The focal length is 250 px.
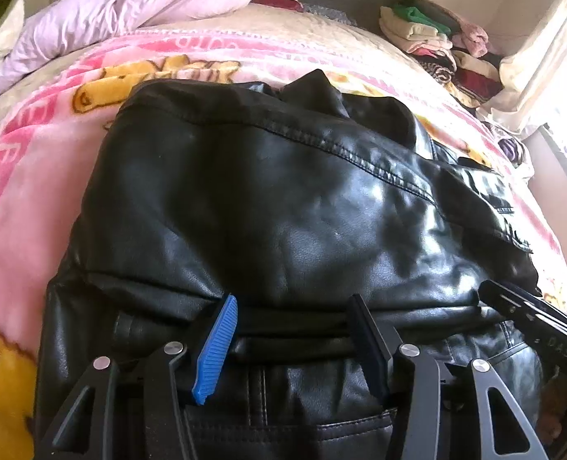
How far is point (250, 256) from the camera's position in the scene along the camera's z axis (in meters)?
0.117

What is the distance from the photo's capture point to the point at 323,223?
0.438 feet

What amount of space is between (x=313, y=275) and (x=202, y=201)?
2.58 inches

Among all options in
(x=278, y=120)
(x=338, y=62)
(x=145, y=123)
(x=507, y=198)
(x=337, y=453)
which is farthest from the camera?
(x=338, y=62)

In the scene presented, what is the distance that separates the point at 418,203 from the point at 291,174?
10.6 cm

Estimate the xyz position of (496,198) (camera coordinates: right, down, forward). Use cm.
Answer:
(26.7, -4.4, 23.5)

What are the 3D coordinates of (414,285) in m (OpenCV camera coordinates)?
(0.081, 0.034, 0.140)

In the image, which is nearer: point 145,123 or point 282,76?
point 145,123

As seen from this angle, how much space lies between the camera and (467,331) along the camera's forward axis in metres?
0.148

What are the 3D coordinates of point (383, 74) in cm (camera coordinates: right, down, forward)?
(23.2, -37.2, 48.6)

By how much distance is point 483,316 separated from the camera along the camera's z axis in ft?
0.494

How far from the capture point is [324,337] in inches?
4.63

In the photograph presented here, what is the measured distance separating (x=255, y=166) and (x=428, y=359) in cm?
11.9

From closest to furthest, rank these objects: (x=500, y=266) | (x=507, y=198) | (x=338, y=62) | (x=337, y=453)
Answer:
(x=337, y=453) < (x=500, y=266) < (x=507, y=198) < (x=338, y=62)

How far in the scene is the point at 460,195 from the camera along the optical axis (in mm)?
199

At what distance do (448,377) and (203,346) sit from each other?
8.4 cm

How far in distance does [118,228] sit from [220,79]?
24.2cm

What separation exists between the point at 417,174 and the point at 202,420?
0.227 metres

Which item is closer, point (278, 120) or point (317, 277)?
point (317, 277)

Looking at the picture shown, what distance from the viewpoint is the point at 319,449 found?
0.083m

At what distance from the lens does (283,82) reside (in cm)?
29.5

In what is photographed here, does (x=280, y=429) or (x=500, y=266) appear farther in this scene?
(x=500, y=266)

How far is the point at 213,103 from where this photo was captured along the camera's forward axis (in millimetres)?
151
